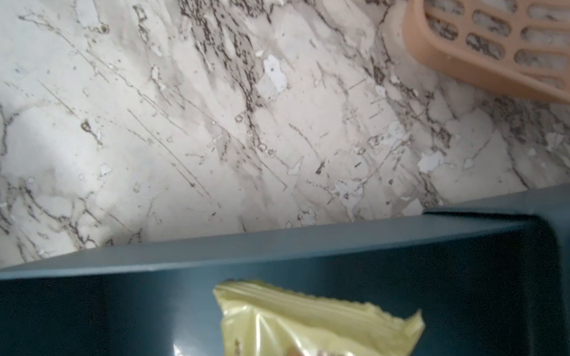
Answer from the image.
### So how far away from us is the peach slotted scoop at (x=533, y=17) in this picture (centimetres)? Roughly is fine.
16 centimetres

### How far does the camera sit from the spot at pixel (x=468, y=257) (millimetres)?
148 millimetres

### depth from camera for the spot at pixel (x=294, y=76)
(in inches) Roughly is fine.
6 inches

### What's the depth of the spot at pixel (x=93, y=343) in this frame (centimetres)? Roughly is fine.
12 centimetres

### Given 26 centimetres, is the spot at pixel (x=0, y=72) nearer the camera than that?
yes

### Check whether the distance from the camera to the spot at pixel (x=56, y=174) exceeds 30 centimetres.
no

